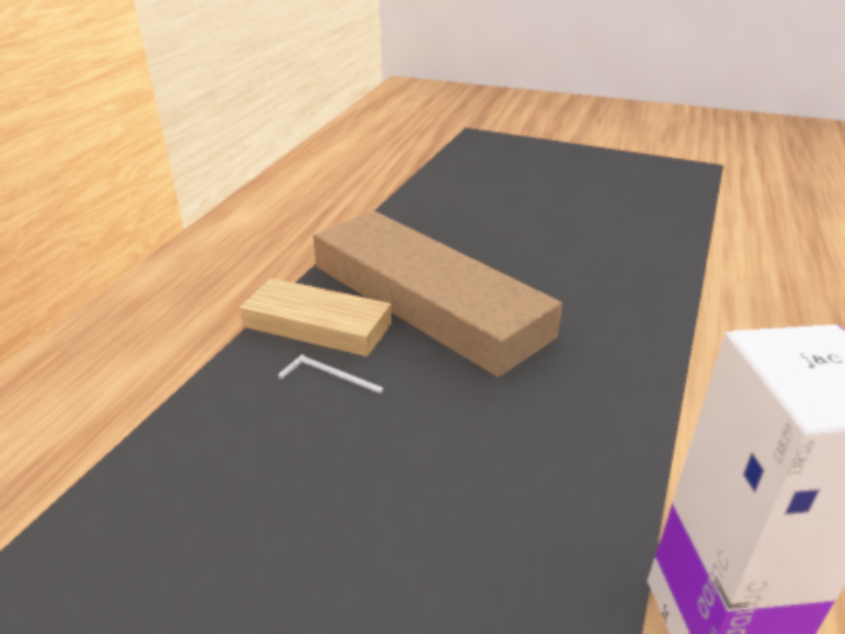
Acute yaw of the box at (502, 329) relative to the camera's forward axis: 44°
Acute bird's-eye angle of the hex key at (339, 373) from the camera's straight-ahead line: 60°
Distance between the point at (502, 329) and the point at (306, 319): 10 cm
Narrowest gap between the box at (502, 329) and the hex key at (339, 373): 5 cm
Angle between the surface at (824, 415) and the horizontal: 0°
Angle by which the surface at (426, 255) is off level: 0°
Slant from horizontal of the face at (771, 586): 90°
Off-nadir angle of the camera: 55°
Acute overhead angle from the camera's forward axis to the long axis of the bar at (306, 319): 70°
